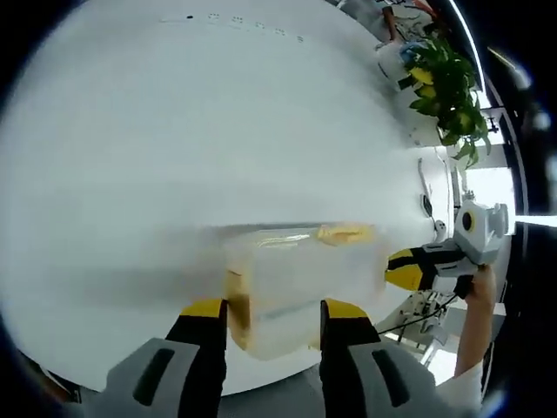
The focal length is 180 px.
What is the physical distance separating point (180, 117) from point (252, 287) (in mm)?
197

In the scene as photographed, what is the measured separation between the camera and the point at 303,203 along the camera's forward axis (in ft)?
0.710

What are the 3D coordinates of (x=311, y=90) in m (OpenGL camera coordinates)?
(0.053, 0.189, -0.229)

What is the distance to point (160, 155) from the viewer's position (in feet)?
0.478

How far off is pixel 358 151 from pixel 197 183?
0.806ft

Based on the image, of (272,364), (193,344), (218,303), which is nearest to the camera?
(193,344)

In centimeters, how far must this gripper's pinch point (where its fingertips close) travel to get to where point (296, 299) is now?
10.4

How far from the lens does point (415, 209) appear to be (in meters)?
0.382

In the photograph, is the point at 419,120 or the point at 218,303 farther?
the point at 419,120

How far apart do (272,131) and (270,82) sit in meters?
0.078

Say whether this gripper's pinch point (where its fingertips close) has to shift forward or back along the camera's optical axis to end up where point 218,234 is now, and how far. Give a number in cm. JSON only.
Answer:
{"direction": "forward", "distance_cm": 4.8}

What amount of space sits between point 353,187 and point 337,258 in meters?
0.108

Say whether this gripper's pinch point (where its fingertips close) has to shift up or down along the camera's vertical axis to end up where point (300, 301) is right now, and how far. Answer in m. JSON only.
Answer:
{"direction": "down", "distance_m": 0.058}

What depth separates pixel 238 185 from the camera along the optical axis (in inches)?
7.18

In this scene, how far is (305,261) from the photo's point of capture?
0.706ft

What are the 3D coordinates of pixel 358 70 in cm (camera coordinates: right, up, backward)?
(19.3, 34.2, -30.1)

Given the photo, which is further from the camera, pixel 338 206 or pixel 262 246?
pixel 338 206

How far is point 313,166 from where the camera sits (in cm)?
22.5

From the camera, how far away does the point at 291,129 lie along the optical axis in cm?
21.1

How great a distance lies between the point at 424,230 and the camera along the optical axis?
421mm

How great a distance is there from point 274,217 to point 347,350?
0.157 m

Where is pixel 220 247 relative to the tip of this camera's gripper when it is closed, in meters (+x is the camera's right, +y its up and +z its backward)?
(-0.052, 0.018, -0.049)

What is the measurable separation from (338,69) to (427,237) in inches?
21.50

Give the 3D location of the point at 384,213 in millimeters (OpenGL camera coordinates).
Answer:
(200, 2, -300)

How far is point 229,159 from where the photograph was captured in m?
0.177

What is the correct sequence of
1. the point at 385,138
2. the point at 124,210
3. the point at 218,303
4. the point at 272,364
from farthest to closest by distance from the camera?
the point at 385,138, the point at 272,364, the point at 124,210, the point at 218,303
